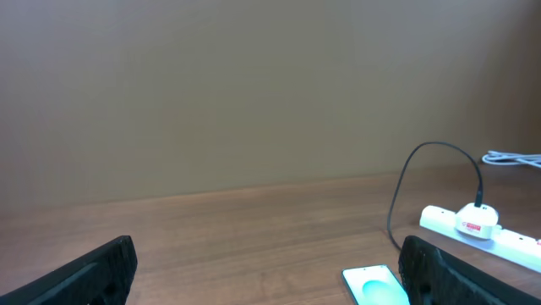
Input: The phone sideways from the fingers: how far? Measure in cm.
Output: right 13.7
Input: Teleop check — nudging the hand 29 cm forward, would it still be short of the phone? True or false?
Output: False.
